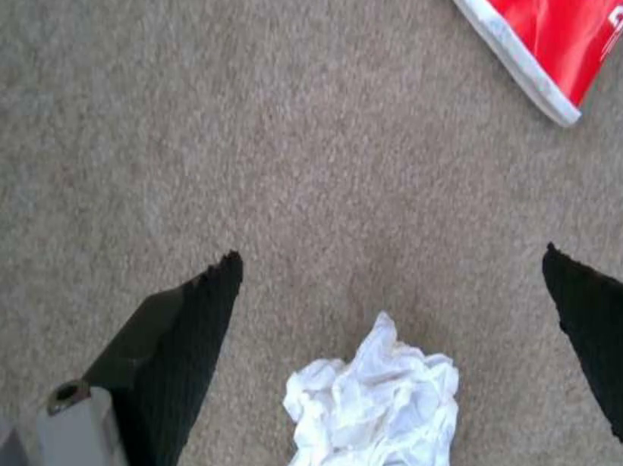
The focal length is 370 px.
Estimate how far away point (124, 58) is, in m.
0.184
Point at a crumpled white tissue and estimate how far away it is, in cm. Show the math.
Pixel: (372, 418)
Opposite edges: (283, 406), (457, 416)
Apparent size = √((457 - 283)² + (416 - 406)²) = 174 px
Actual size ≈ 8.3 cm
Distance from the camera = focal length · actual size / apparent size = 370 · 8.3 / 174 = 17.6 cm
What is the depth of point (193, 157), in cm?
18.5
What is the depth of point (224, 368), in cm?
18.4
